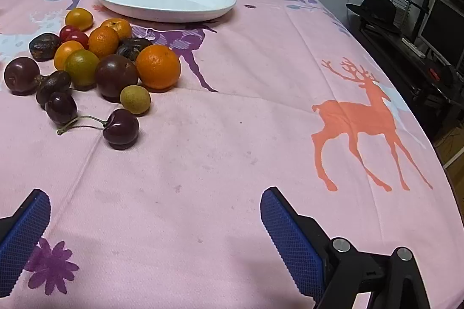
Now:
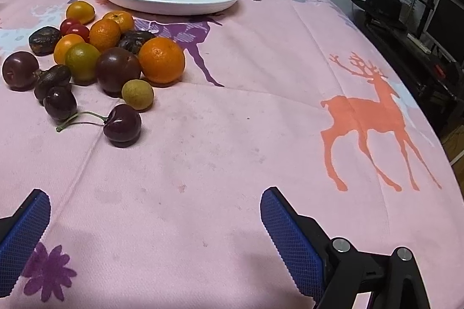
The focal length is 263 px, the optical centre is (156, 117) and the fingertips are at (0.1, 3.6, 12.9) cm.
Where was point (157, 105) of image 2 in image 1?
[154, 109]
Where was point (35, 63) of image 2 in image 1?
[36, 69]
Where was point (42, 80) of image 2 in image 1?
[44, 85]
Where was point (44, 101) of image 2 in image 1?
[46, 105]
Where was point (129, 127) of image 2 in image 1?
[127, 131]
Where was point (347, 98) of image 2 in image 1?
[339, 102]
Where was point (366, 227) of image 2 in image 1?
[357, 227]
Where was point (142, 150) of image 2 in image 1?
[141, 153]
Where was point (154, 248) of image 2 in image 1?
[153, 249]
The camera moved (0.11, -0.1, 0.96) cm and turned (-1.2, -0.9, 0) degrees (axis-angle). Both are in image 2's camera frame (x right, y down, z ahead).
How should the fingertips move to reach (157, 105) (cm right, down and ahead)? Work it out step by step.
In image 1: (154, 109)
Lens distortion: small
Corrected for the turn = (154, 109) rotated by (1.2, 0.9, 0) degrees = (158, 103)
Parallax in y = 103 − 105 = -2 px, too small to triangulate
Estimated depth ≈ 23.0 cm
Right of the camera = (x − centre x) × depth / focal length = (157 − 156) × 23.0 / 263 = 0.1 cm
Down from the camera = (y − centre y) × depth / focal length = (105 − 117) × 23.0 / 263 = -1.0 cm
From the fingertips = (right, down, depth) − fingertips = (0.1, -1.0, 23.0) − (0.1, 3.6, 12.9) = (0.0, -4.6, 10.1) cm
Between the fingers? no
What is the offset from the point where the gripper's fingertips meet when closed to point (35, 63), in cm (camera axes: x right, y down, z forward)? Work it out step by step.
In image 1: (36, 69)
Lens distortion: too large to triangulate
Estimated depth ≈ 24.0 cm
Right of the camera ≈ -12.2 cm
Down from the camera ≈ -5.4 cm
From the fingertips = (right, down, depth) − fingertips = (-12.2, -5.4, 24.0) − (0.1, 3.6, 12.9) = (-12.3, -9.0, 11.1) cm
Between the fingers? no
